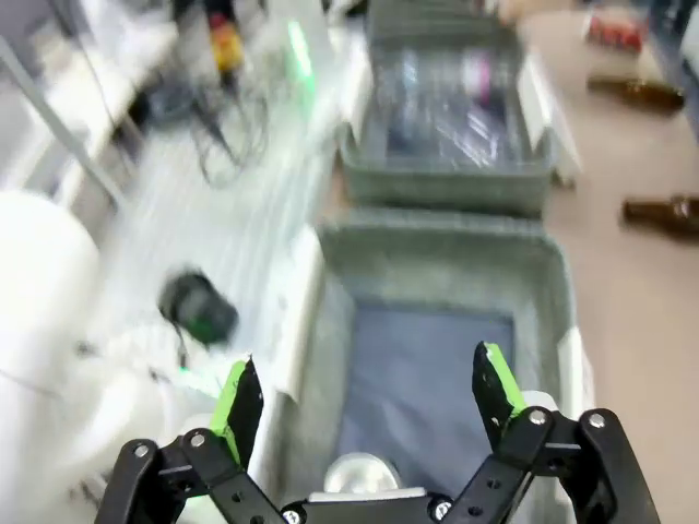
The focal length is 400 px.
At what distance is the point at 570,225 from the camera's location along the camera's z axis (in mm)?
426

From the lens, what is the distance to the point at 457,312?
0.406 meters

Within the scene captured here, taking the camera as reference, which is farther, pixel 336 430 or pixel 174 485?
pixel 336 430

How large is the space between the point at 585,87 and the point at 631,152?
0.183 meters

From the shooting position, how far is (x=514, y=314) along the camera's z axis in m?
0.379

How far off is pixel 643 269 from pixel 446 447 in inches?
11.85

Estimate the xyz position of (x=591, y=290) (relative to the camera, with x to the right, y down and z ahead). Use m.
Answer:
(0.271, 0.018, 0.377)

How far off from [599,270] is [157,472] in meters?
0.454

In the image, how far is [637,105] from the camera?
498 mm

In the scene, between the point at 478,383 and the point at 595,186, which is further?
the point at 595,186

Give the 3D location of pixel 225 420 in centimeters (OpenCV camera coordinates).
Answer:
(-3.4, 4.3, 10.8)

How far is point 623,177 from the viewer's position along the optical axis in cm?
43.2

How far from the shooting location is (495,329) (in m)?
0.384

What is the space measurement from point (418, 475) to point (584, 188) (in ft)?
1.318

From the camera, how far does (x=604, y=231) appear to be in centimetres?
40.7

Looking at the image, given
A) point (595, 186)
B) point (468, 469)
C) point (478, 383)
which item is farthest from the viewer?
point (595, 186)

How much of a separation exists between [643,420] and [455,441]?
194 millimetres

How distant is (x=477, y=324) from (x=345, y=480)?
0.203 m

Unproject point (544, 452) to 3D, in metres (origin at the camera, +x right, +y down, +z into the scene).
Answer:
(0.052, 0.046, 0.087)

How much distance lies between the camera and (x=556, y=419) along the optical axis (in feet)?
0.306

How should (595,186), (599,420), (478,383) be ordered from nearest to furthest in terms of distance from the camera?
(599,420)
(478,383)
(595,186)

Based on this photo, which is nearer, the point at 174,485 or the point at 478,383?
the point at 174,485

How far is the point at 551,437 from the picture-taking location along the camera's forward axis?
3.48 inches
